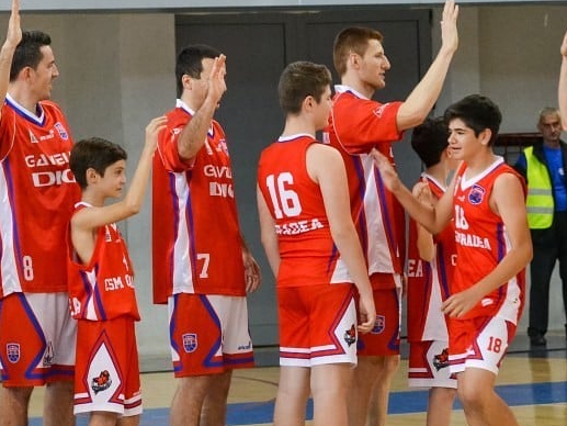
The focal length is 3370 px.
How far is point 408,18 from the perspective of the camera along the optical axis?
3653 cm

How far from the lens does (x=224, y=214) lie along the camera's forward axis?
15578 millimetres

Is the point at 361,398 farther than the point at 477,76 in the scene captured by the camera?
No

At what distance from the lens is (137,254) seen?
34.6 m

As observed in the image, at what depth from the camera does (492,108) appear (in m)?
14.9

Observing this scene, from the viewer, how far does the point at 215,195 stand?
613 inches

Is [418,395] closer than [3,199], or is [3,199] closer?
[3,199]

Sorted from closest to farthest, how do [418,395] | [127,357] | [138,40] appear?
[127,357], [418,395], [138,40]

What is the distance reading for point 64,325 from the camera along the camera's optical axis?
591 inches

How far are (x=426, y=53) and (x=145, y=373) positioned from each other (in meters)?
6.65

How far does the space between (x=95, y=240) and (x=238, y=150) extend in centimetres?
2157

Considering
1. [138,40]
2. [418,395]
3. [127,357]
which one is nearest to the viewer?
[127,357]

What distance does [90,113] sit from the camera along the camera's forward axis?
35.1 m

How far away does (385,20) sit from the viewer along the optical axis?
1438 inches

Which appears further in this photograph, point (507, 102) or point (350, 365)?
point (507, 102)

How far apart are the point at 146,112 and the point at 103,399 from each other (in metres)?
20.1

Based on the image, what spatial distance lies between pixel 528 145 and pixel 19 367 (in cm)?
1989

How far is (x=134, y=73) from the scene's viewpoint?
34.3 m

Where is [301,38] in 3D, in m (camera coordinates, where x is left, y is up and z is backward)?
(-0.19, 1.87, -36.35)

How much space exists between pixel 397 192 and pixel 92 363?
5.70ft

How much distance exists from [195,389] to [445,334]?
1.37 m

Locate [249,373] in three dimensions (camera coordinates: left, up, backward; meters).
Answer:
(0.31, -1.48, -31.10)

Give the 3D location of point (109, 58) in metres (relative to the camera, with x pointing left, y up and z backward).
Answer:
(1.79, 1.58, -34.60)
